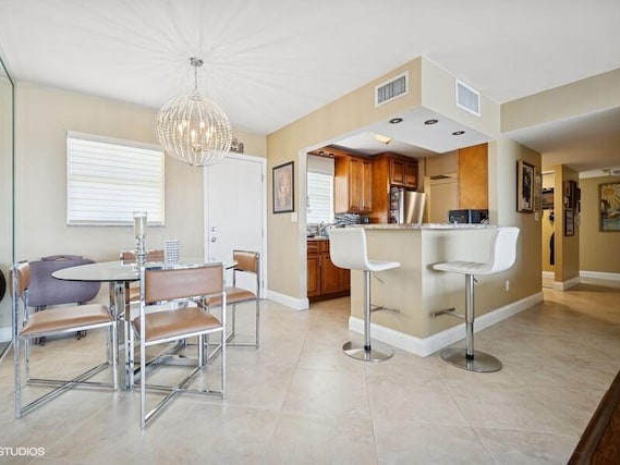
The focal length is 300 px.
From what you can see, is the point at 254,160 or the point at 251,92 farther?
the point at 254,160

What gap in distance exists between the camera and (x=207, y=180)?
3936mm

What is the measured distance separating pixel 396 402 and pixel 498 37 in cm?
267

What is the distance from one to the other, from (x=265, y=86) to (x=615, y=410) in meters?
3.52

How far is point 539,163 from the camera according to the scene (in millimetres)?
4427

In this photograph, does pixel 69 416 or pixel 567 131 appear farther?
pixel 567 131

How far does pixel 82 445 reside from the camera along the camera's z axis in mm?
1403

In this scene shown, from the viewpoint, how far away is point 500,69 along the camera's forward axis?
2.76 meters

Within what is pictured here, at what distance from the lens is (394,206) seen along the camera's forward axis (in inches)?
207

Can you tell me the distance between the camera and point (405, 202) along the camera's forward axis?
17.3 feet

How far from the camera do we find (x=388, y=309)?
2.66 meters

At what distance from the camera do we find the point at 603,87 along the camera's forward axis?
286 cm

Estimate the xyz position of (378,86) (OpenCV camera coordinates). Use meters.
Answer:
(0.63, -1.36, 2.84)

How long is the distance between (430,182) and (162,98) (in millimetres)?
4695

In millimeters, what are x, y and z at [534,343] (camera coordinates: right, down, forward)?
(2005, 998, 2790)

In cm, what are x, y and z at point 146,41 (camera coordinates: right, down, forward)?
(-124, -145, 225)

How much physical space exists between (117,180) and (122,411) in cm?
249

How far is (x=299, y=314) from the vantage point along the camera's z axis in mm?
3698

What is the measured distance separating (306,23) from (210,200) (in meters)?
2.50

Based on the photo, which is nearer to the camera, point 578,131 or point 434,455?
point 434,455

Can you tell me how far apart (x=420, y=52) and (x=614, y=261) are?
6.92 meters

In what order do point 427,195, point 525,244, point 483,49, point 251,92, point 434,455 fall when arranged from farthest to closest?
point 427,195 > point 525,244 > point 251,92 > point 483,49 > point 434,455

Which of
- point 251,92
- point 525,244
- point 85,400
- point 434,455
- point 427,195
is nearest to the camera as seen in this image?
point 434,455
